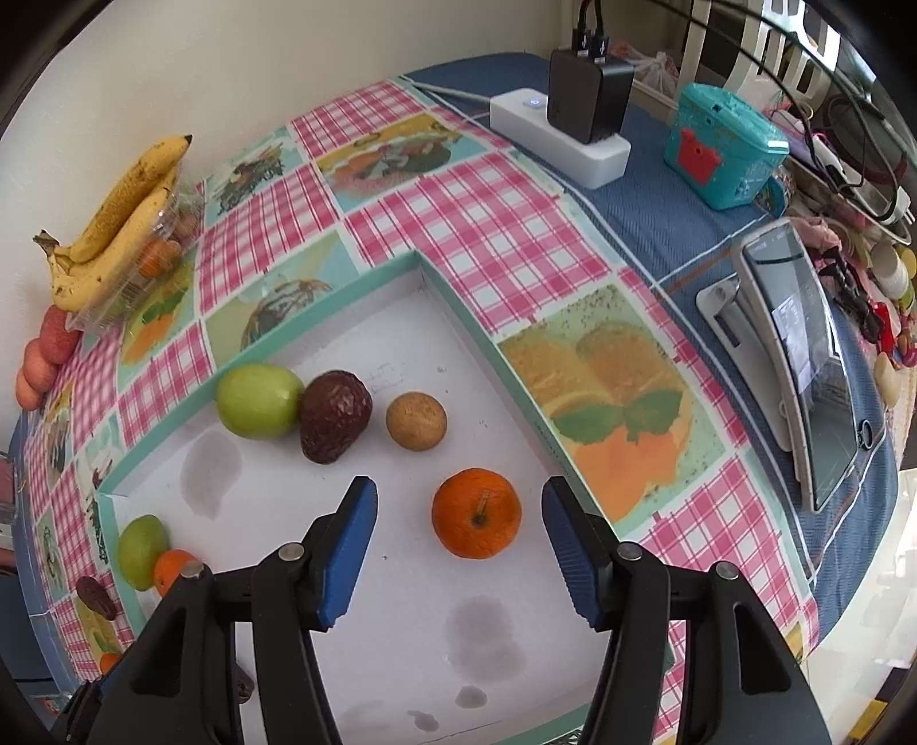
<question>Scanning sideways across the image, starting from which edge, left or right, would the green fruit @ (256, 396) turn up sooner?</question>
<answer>left</answer>
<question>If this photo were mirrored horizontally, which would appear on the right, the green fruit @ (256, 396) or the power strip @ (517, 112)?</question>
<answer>the green fruit</answer>
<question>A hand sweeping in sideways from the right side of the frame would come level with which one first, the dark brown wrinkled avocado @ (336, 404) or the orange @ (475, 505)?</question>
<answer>the orange</answer>
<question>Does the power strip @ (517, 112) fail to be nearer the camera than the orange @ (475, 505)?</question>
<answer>yes</answer>
